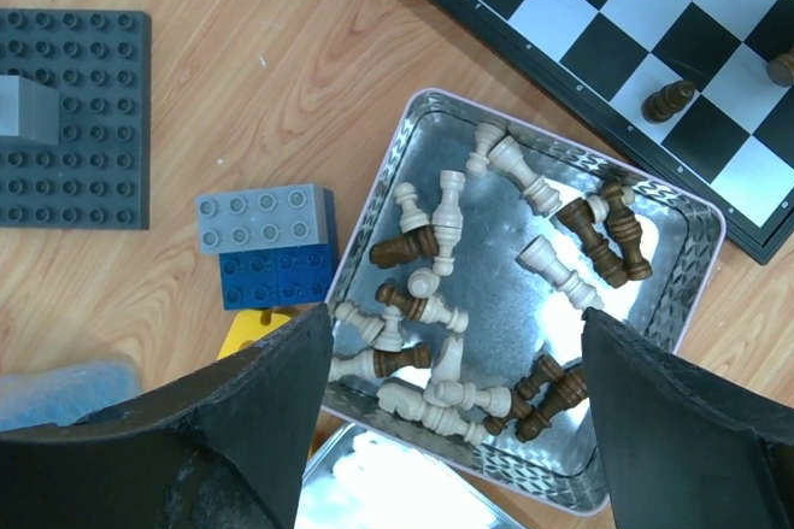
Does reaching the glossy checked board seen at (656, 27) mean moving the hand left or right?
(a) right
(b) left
(a)
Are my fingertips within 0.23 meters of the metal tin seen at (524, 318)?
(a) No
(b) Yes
(b)
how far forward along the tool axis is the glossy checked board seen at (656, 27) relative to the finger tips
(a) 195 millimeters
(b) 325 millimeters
(a)
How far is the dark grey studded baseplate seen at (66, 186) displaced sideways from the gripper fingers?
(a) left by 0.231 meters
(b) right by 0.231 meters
(a)
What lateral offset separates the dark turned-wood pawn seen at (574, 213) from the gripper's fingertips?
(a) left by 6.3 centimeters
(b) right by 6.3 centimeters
(b)
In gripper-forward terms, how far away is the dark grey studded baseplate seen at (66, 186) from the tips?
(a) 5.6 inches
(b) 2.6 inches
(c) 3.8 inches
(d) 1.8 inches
(a)
